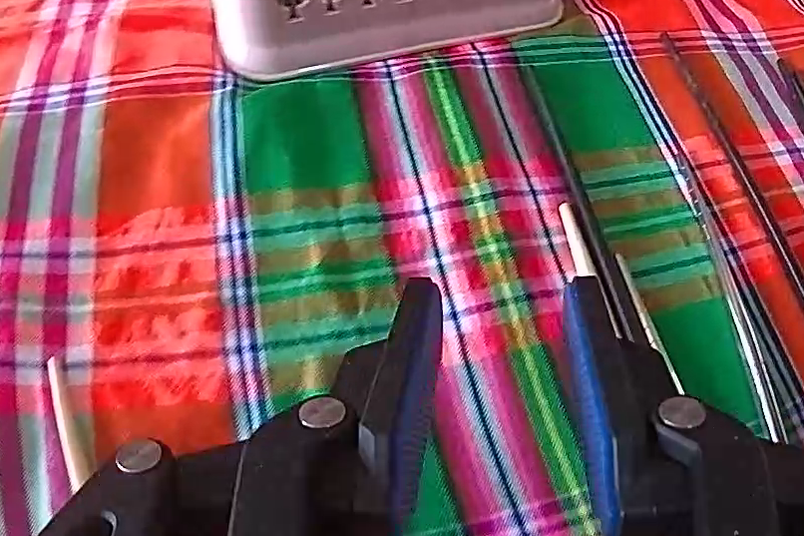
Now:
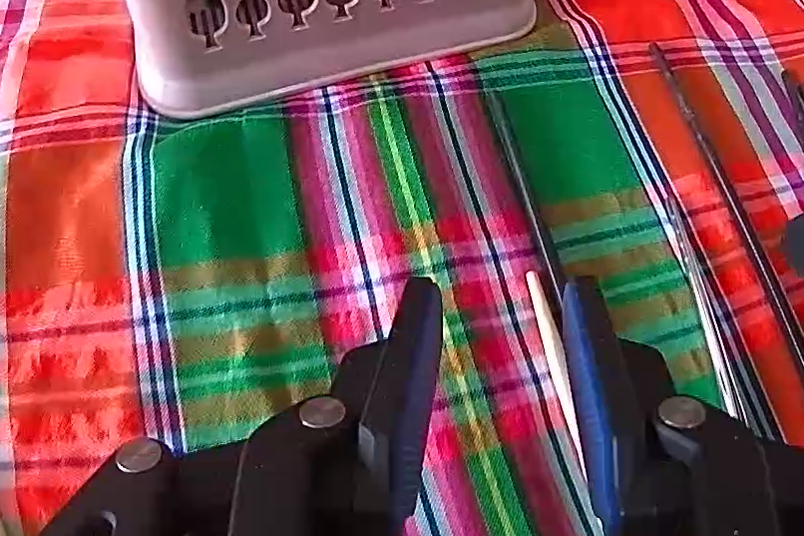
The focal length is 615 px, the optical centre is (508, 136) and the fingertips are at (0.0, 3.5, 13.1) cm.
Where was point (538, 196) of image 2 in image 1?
[569, 147]
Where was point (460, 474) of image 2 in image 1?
[504, 367]
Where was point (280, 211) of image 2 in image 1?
[351, 152]
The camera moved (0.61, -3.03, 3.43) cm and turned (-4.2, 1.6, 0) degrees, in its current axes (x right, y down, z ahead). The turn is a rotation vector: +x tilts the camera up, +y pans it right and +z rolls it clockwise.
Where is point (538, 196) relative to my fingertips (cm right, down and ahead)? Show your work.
Match in image 1: (569, 147)
Lens distortion: small
Corrected for the turn = (569, 147) rotated by (4.2, -1.6, 0) degrees = (552, 102)
Shift in y = 102 − 196 = -94 px
Pixels from centre = 102 − 136 = -34 px
Depth = (focal length × move down − pixels from centre × move ahead) ÷ shift = (615 × (-3.03) − (-34) × 3.43) ÷ (-94) = (-1863.45 − (-116.62)) ÷ (-94) = -1746.83 ÷ (-94) = 18.6 cm
Right of the camera = (x − centre x) × depth ÷ focal length = (538 − 508) × 18.6 ÷ 615 = 0.9 cm
Down from the camera = (y − centre y) × depth ÷ focal length = (196 − 136) × 18.6 ÷ 615 = 1.8 cm
From the fingertips = (right, down, depth) − fingertips = (0.9, 1.8, 18.6) − (0.0, 3.5, 13.1) = (0.9, -1.7, 5.5) cm
Is that point where the fingertips would close? no
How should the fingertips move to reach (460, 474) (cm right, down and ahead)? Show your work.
Match in image 1: (504, 367)
Lens distortion: too large to triangulate
Depth ≈ 13.4 cm
Right of the camera ≈ -1.2 cm
Down from the camera ≈ 8.3 cm
From the fingertips = (right, down, depth) − fingertips = (-1.2, 8.3, 13.4) − (0.0, 3.5, 13.1) = (-1.2, 4.8, 0.3) cm
Is that point where the fingertips would close? no
